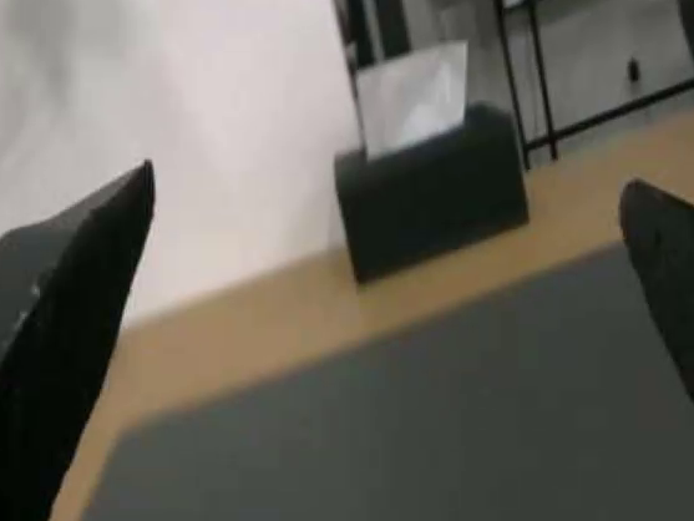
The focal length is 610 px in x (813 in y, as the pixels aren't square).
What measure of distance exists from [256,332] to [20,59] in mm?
406

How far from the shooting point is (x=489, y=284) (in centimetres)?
57.2

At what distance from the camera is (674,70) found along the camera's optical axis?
2930 millimetres

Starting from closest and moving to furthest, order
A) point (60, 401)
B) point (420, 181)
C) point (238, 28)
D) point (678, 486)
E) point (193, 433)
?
1. point (60, 401)
2. point (678, 486)
3. point (193, 433)
4. point (420, 181)
5. point (238, 28)

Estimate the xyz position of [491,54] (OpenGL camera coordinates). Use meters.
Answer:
(0.701, 0.752, -2.903)

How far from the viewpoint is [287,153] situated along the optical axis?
0.785 m

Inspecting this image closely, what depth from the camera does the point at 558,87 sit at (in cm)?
293.9

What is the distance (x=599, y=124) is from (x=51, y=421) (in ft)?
10.372

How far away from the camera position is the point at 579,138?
2.942 meters

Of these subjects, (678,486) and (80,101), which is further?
(80,101)

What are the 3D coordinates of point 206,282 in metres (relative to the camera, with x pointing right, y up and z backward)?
(-0.187, -0.021, -0.809)

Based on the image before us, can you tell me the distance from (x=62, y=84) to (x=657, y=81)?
9.616ft

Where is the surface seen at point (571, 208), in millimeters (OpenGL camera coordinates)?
(241, 43, -653)

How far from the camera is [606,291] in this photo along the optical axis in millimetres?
496

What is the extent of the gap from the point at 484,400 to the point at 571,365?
6.4 cm

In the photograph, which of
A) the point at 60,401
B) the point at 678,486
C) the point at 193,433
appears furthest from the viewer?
the point at 193,433

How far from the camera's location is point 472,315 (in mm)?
530

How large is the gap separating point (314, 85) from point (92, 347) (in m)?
0.690

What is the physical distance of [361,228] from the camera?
64.6 cm

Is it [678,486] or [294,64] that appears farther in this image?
[294,64]

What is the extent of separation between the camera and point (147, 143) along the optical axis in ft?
2.531

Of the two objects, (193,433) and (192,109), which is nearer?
(193,433)

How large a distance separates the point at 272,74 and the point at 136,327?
30.4cm
